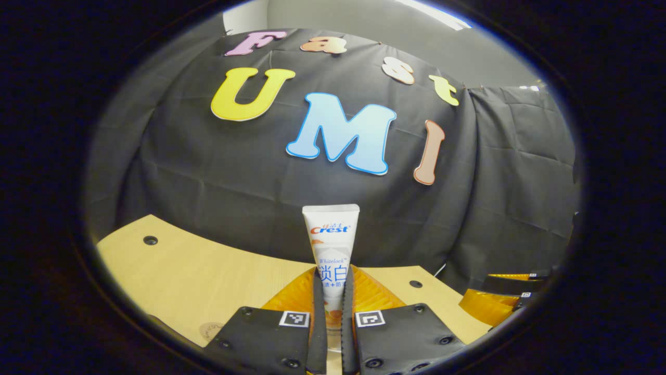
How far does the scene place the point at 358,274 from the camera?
11.1 cm

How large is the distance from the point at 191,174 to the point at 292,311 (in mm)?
757

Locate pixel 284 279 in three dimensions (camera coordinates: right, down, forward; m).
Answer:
(-0.147, 0.301, 0.426)

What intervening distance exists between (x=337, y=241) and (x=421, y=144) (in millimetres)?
803

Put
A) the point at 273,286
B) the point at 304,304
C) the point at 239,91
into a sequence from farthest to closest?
the point at 239,91
the point at 273,286
the point at 304,304

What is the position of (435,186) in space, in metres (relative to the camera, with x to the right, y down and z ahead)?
(0.532, -0.037, 0.750)

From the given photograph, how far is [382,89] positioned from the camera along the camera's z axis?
671 millimetres

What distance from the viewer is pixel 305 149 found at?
631 mm

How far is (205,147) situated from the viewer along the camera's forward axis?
0.529 metres

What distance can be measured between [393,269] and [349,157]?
0.596 meters

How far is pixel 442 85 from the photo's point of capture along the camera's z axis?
72.1 cm

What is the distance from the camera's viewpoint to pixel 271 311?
0.197 feet

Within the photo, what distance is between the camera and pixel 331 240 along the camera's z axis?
101mm

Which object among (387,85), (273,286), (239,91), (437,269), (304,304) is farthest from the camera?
(437,269)

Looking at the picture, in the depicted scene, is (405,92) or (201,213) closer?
(201,213)

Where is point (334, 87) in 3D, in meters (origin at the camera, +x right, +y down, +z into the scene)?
(0.009, -0.554, 0.634)

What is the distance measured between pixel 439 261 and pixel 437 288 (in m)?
0.449

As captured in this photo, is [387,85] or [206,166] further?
[387,85]

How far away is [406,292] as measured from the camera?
44.6 centimetres

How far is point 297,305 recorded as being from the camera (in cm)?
7.1

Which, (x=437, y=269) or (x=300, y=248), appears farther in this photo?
(x=437, y=269)

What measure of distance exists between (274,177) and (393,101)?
2.287 feet

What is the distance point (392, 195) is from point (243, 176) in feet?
2.071
